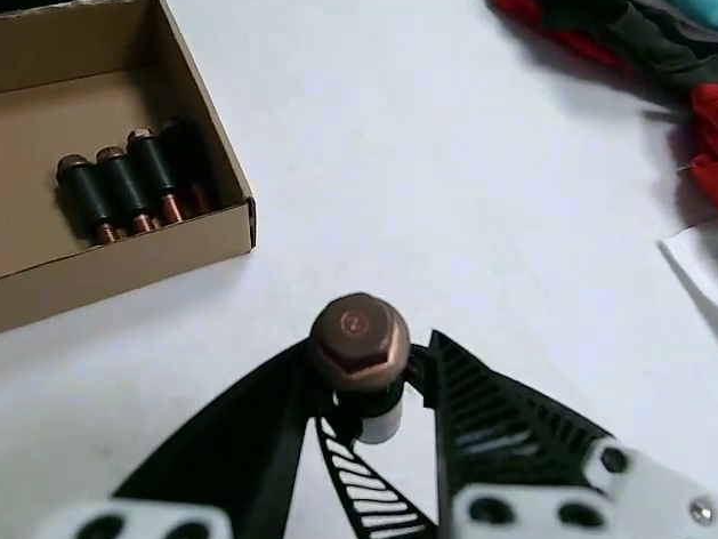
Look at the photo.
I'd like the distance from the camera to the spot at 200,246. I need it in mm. 263 mm
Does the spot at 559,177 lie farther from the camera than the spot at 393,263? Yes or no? yes
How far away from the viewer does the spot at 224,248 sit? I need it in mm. 277 mm
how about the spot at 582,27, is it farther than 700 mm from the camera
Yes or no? no
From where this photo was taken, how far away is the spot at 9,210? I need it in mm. 280 mm
